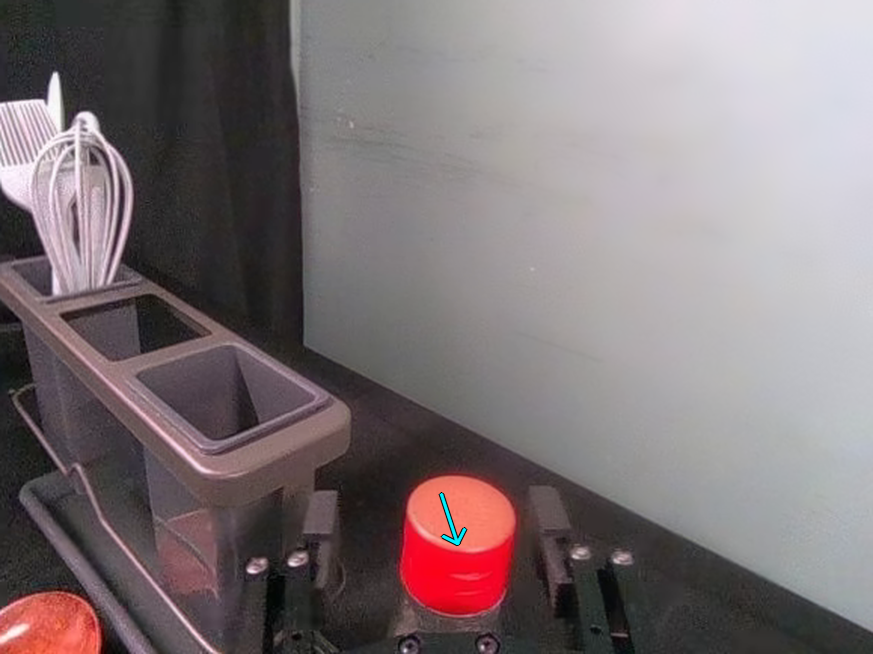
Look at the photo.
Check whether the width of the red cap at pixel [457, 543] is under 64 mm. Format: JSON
{"estimate": true}
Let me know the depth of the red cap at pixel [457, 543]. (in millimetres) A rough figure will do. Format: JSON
{"estimate_mm": 146}
